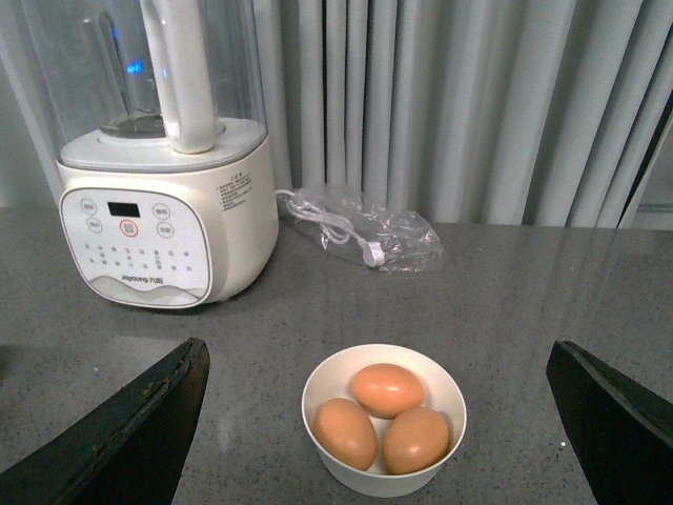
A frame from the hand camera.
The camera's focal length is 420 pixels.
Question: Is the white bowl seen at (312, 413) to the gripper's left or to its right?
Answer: left

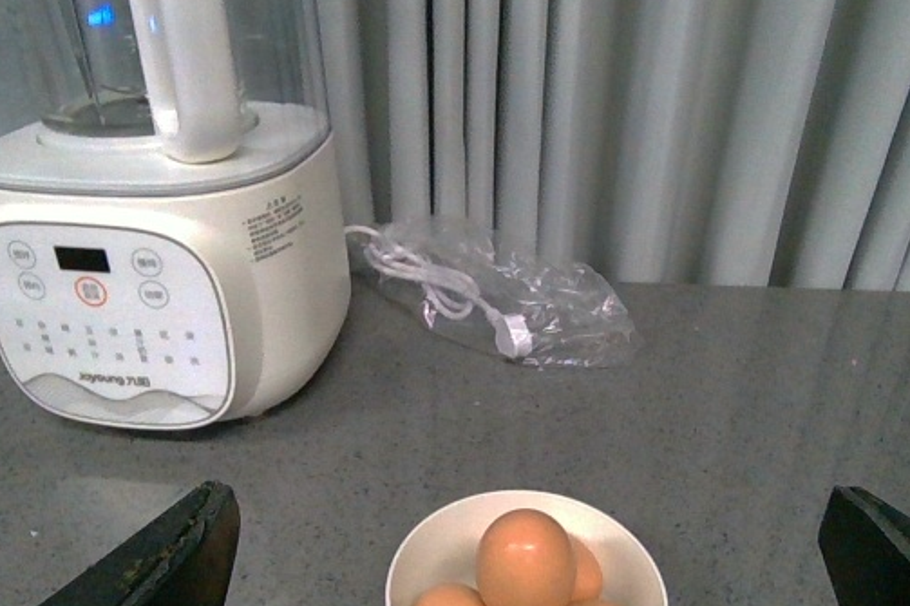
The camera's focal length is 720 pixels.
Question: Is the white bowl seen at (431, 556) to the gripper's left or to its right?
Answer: left

